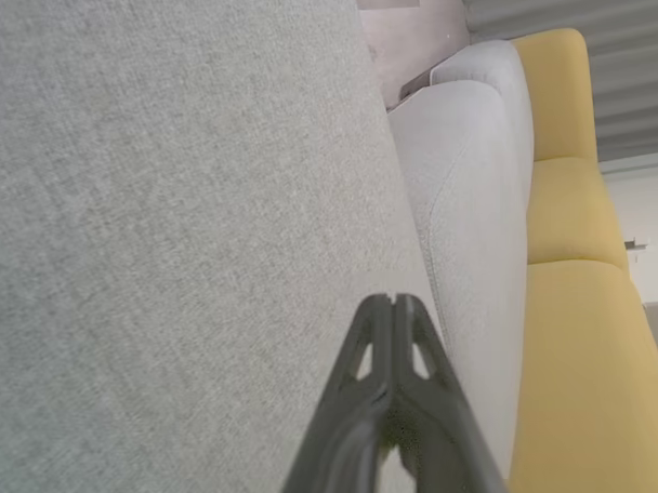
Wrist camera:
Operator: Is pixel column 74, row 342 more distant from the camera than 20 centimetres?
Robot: nope
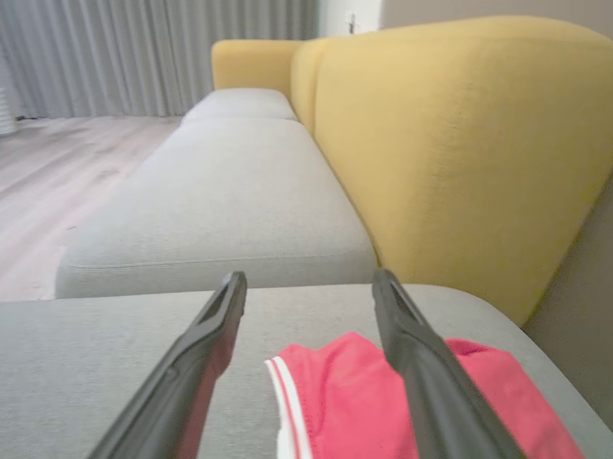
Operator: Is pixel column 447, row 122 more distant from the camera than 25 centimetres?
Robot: yep
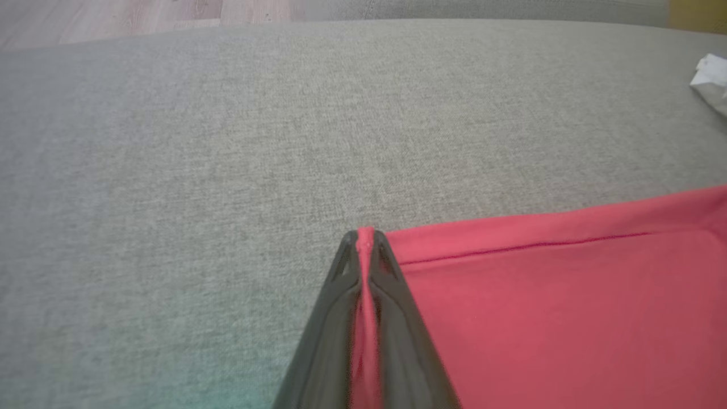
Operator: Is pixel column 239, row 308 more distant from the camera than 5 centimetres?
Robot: yep
